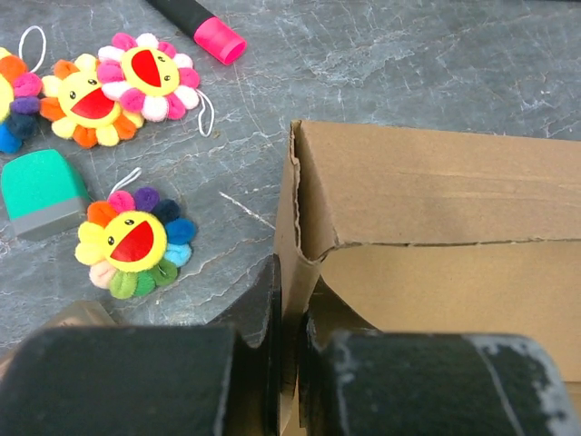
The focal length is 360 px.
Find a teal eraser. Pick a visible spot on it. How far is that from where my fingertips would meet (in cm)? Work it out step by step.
Where the fingertips would meet: at (291, 263), depth ≈ 14.9 cm
Teal eraser: at (45, 194), depth ≈ 22.4 cm
Forward = object depth − fingertip depth = 22.4 − 14.9 = 7.5 cm
Right of the fingertips ≈ -15.7 cm
Down from the fingertips ≈ -3.4 cm
Distance = √(forward² + right² + down²) = √(7.5² + (-15.7)² + (-3.4)²) = 17.7 cm
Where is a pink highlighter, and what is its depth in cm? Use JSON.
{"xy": [192, 18], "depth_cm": 27.6}
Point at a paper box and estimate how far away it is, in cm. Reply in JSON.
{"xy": [442, 232], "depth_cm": 8.7}
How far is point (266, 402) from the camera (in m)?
0.061
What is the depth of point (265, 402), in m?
0.061
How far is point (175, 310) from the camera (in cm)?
23.7
